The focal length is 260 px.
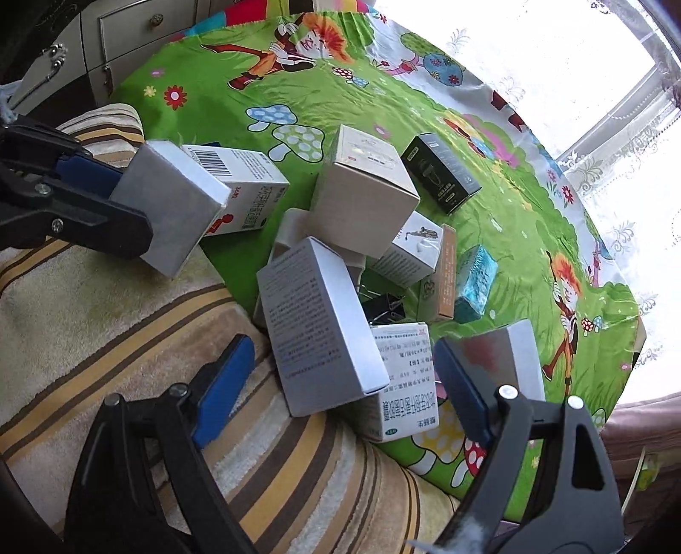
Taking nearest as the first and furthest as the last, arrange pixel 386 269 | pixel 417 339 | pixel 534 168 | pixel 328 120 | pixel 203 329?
pixel 203 329, pixel 417 339, pixel 386 269, pixel 328 120, pixel 534 168

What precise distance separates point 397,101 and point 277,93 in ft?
0.605

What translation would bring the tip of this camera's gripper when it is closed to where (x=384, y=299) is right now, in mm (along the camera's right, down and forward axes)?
(24, -14, 39)

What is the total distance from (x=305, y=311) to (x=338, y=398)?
0.043 metres

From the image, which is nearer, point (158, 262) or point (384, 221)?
point (158, 262)

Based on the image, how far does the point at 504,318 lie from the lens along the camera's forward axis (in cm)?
23.6

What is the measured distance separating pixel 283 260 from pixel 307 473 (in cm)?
10.8

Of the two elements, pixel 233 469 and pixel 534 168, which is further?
pixel 534 168

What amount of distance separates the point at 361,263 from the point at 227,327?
9.4cm

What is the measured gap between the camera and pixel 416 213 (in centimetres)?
18.7

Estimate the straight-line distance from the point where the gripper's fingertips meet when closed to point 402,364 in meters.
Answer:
0.039

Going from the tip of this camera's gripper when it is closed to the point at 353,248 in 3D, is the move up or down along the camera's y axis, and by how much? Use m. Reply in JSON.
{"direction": "up", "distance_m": 0.046}

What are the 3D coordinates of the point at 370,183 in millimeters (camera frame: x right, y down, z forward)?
(13, -41, 130)

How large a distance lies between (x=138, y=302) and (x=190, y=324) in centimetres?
2.6

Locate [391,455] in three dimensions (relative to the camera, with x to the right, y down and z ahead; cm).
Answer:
(3.4, 13.7, 15.0)

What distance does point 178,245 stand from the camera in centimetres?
8.7

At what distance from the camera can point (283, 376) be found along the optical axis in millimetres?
117

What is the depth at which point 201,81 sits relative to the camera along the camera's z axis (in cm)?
21.4

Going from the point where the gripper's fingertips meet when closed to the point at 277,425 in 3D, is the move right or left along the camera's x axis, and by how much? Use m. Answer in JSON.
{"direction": "left", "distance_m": 0.031}

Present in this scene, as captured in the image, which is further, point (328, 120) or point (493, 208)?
point (493, 208)

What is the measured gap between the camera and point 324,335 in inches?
4.45

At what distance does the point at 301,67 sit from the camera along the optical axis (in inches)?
11.82

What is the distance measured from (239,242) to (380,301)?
0.345 feet

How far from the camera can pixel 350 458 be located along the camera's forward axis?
0.358ft

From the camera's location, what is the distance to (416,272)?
18.0 cm

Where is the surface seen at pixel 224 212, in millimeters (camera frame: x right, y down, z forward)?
(-69, -30, 136)

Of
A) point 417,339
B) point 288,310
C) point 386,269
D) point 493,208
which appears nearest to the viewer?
point 288,310
